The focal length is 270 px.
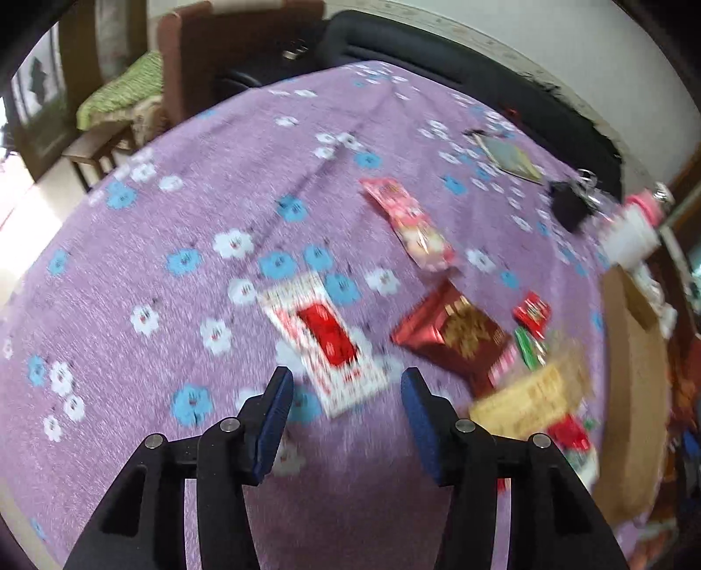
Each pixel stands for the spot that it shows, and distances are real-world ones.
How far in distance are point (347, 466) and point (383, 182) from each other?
0.649 ft

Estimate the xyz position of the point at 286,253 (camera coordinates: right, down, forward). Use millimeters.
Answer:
(-37, -31, 164)

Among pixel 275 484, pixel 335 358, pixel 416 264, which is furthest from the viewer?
pixel 416 264

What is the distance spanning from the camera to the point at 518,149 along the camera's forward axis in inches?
12.85

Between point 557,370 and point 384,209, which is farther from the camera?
point 384,209

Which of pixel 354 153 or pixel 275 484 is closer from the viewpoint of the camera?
pixel 275 484

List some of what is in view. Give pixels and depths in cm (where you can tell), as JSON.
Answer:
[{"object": "purple tablecloth", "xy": [175, 228], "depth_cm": 15.3}, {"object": "cardboard tray", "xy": [631, 394]}]

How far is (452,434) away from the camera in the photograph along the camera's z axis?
7.4 centimetres

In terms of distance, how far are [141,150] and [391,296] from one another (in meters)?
0.271

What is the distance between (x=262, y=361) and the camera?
13.4cm

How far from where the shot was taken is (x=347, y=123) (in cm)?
24.2

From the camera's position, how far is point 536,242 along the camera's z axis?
8.93 inches

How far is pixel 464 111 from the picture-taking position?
1.182 feet

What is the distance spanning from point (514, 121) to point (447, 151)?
87.9 cm

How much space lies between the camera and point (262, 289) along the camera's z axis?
0.493 feet

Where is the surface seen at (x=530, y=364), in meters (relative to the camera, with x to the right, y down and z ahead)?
(0.132, 0.045, 0.156)

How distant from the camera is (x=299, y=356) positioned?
0.139 metres

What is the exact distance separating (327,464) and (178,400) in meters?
0.084
